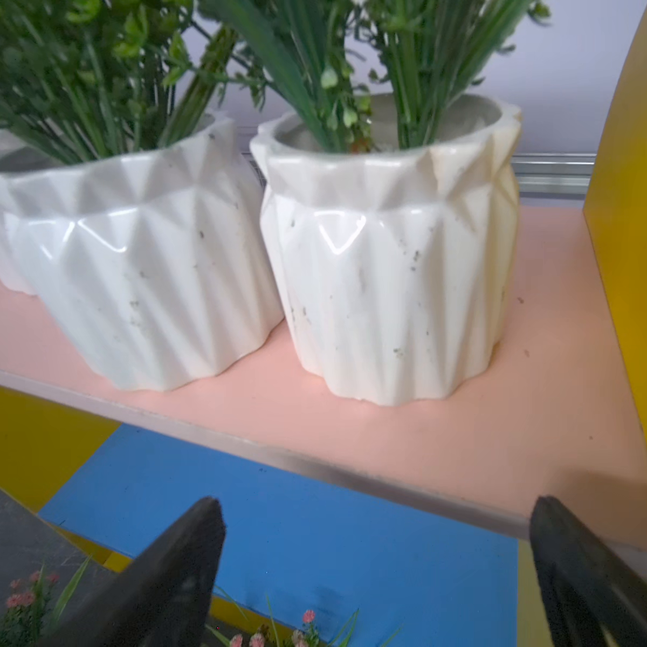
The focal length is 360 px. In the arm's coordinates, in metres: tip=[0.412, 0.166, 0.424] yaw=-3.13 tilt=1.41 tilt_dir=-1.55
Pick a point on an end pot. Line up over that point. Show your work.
End pot: pixel (390, 279)
Going straight down, the gripper lands at: (379, 542)
Error right in the picture ≈ 0.009 m
Error up in the picture ≈ 0.044 m
Picture right, in the arm's axes = (cos(yaw), sin(yaw)) = (cos(-3.13), sin(-3.13)) = (-1.000, -0.012)
Picture up, in the arm's axes = (-sin(yaw), cos(yaw)) = (0.012, -1.000)
Move = error right * picture right + error up * picture up = 0.009 * (-1.000, -0.012) + 0.044 * (0.012, -1.000) = (-0.008, -0.044) m
Goal = tip + move = (0.412, 0.166) + (-0.008, -0.044) = (0.404, 0.122) m
Length of the move = sqrt((-0.008)^2 + (-0.044)^2) = 0.045 m
Lined up to begin with (within 0.02 m)? 0.045 >= 0.02, so no
